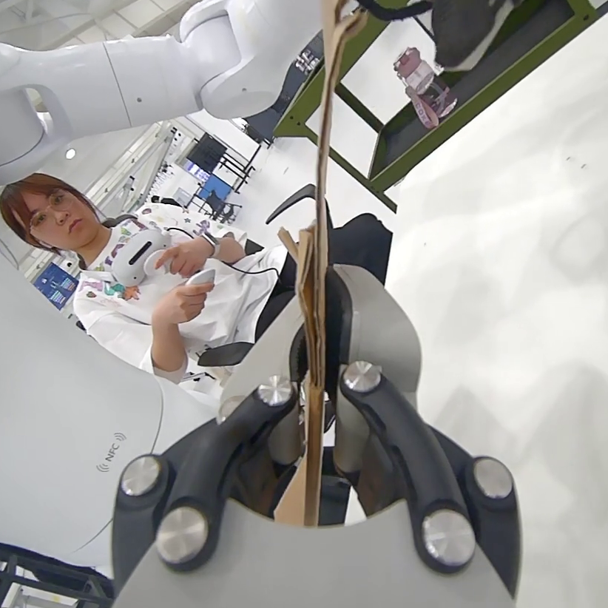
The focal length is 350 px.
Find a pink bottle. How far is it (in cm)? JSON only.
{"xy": [427, 90], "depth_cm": 92.2}
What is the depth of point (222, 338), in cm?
84.8
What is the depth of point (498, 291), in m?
0.32
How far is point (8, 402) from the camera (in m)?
0.28
